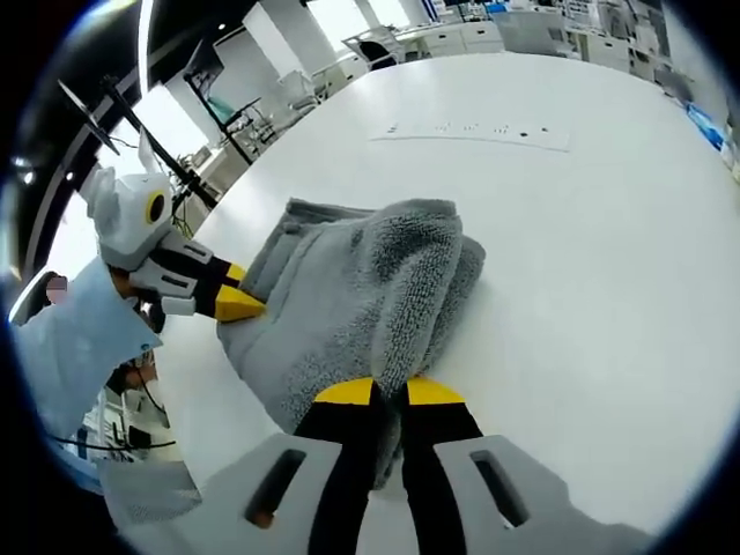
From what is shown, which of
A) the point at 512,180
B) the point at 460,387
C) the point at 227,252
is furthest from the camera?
the point at 227,252

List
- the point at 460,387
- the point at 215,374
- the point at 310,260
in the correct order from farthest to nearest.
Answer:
the point at 215,374 > the point at 310,260 > the point at 460,387

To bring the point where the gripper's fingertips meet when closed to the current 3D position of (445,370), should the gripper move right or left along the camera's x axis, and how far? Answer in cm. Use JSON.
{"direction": "right", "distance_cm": 2.9}

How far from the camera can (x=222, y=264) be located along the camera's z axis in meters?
0.196

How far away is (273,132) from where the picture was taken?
7.995ft

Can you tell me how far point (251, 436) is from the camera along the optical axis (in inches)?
6.29

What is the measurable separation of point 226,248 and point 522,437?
458mm

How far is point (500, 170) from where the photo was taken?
0.677ft

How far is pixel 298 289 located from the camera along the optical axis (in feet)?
0.538

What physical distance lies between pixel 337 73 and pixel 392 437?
4.171m

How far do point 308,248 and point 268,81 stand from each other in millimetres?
4929

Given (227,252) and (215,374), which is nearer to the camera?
(215,374)

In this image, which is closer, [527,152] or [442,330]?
[442,330]

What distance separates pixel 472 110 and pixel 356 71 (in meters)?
3.616

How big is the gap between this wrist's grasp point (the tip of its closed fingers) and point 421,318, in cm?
3.8

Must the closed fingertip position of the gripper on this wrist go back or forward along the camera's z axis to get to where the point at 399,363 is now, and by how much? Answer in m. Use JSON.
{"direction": "back", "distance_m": 0.023}

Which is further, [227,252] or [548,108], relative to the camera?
[227,252]

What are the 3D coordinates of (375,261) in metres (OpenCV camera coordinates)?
(-0.003, -0.004, 0.130)

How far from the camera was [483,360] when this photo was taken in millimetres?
131

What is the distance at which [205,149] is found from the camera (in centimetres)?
206.0

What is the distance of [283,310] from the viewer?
6.41 inches

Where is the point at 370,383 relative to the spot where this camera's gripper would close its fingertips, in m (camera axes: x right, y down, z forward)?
(-0.016, -0.005, -0.029)

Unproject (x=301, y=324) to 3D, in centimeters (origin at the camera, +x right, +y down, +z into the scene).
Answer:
(-5.0, 3.5, 14.6)

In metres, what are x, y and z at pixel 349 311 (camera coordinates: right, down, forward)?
(-0.016, 0.023, 0.129)

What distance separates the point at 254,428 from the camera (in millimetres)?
163

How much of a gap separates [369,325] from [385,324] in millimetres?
11

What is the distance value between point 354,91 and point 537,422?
2.768ft
